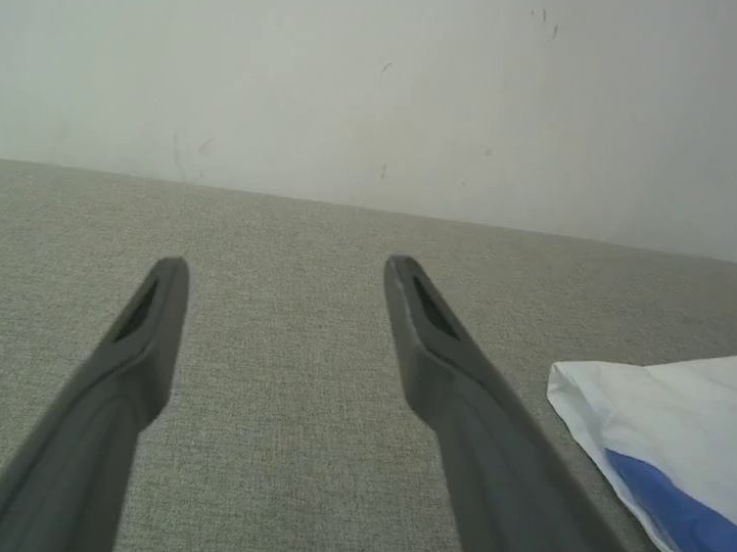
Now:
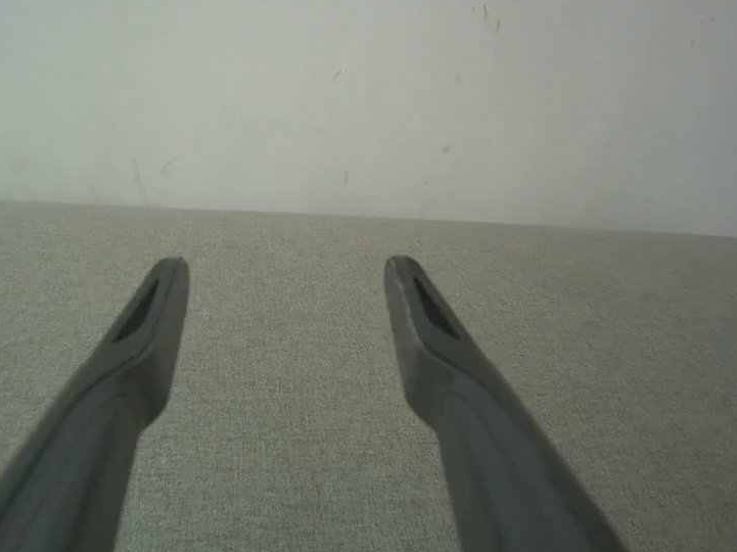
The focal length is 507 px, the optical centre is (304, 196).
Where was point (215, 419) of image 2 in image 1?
[254, 398]
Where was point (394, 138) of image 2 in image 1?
[435, 137]
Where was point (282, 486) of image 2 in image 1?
[320, 471]
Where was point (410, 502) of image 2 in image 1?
[447, 501]
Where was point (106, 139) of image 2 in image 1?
[149, 113]
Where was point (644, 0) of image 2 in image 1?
[707, 18]
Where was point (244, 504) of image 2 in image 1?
[282, 485]
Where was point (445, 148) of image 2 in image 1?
[486, 152]
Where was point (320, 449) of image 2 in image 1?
[358, 439]
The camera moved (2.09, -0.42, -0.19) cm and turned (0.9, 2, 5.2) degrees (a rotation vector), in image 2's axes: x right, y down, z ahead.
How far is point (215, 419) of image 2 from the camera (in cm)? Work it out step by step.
Same point in image 1: (254, 398)
Lens distortion: small
Corrected for the turn = (254, 398) rotated by (-0.9, -2, -5.2) degrees = (255, 413)
Shift in x = 255 - 215 = 40 px
Pixels from centre = 255 - 304 = -49 px
Depth = (focal length * move right - pixels from centre * move ahead) / shift = (507 * 2.09 - (-49) * (-0.19)) / 40 = (1059.63 - 9.31) / 40 = 1050.32 / 40 = 26.3 cm
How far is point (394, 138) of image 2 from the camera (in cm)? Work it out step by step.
Same point in image 1: (435, 137)
Lens distortion: small
Corrected for the turn = (435, 137) rotated by (-0.9, -2, -5.2) degrees = (411, 135)
Shift in x = 411 - 394 = 17 px
Pixels from centre = 411 - 304 = 107 px
Depth = (focal length * move right - pixels from centre * move ahead) / shift = (507 * 2.09 - 107 * (-0.19)) / 17 = (1059.63 - (-20.33)) / 17 = 1079.96 / 17 = 63.5 cm
